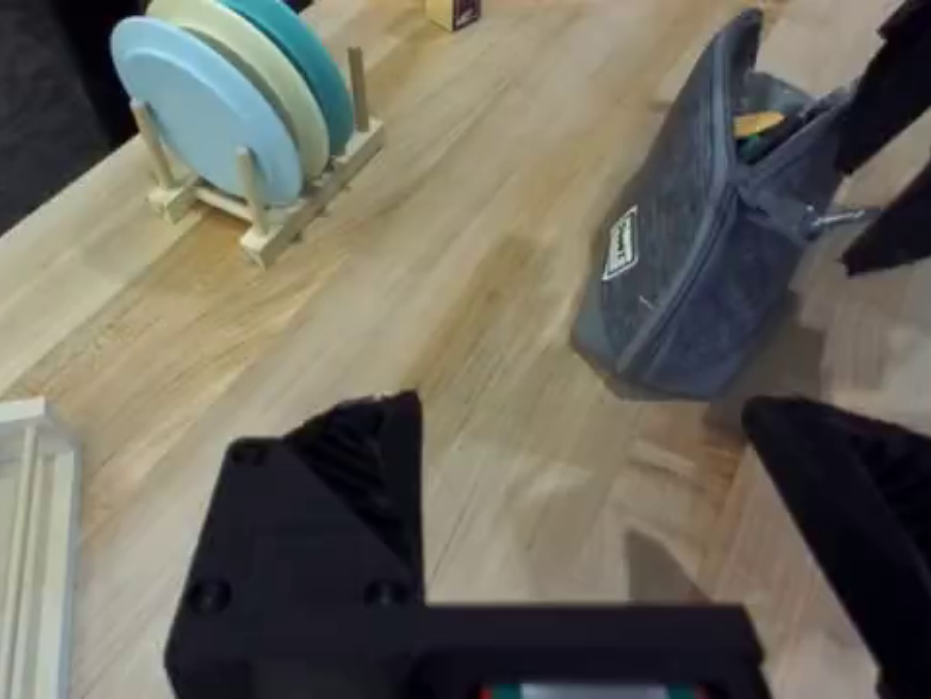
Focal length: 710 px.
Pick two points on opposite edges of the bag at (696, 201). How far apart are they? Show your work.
Physical size ≈ 8.7 cm
Opposite edges: (641, 169), (798, 261)
Size in the image = sqrt((798 - 641)^2 + (261 - 169)^2) = 182 px
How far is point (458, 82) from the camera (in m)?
0.494
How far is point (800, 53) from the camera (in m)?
0.517
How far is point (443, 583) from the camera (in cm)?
29.4
